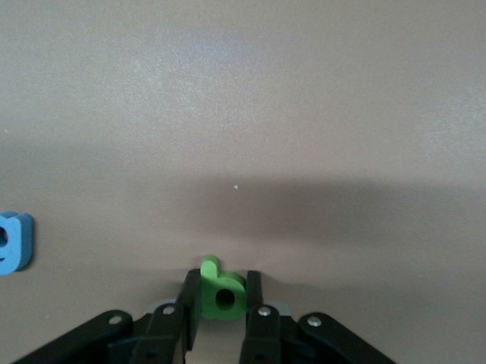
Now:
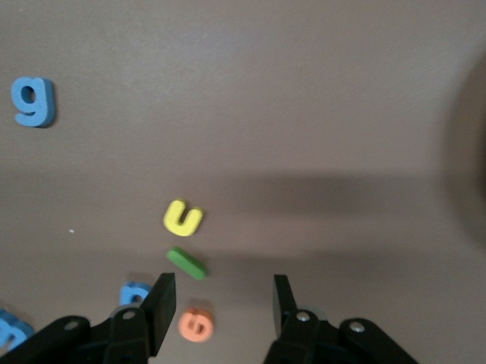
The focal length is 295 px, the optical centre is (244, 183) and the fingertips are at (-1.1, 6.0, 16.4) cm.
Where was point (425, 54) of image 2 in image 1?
out of view
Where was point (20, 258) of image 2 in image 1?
out of view
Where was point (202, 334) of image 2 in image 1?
out of view
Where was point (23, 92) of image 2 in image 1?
out of view
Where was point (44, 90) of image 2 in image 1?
[20, 232]
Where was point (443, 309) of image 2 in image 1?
out of view
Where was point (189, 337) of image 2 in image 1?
out of view
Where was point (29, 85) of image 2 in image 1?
[1, 225]
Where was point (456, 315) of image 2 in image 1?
out of view
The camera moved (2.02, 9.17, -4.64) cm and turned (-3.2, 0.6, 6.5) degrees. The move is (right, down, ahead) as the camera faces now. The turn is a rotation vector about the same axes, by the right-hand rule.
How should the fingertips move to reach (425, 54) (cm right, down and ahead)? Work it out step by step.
Match in image 1: out of view, so can't triangulate
Depth by eye ≈ 19.7 cm
Right of the camera = (x - centre x) · depth / focal length = (425 - 244) · 19.7 / 295 = 12.1 cm
Down from the camera = (y - centre y) · depth / focal length = (54 - 183) · 19.7 / 295 = -8.6 cm
From the fingertips = (right, down, depth) - fingertips = (12.1, -8.6, 19.7) - (-1.1, 6.0, 16.4) = (13.2, -14.6, 3.3) cm
Is that point where the fingertips would close? no
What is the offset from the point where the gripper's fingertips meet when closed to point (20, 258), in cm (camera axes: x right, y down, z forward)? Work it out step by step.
Match in image 1: out of view, so can't triangulate
Depth by eye ≈ 23.0 cm
Right of the camera ≈ -17.7 cm
Down from the camera ≈ 5.9 cm
From the fingertips = (right, down, depth) - fingertips = (-17.7, 5.9, 23.0) - (-1.1, 6.0, 16.4) = (-16.6, -0.1, 6.6) cm
Is that point where the fingertips would close? no
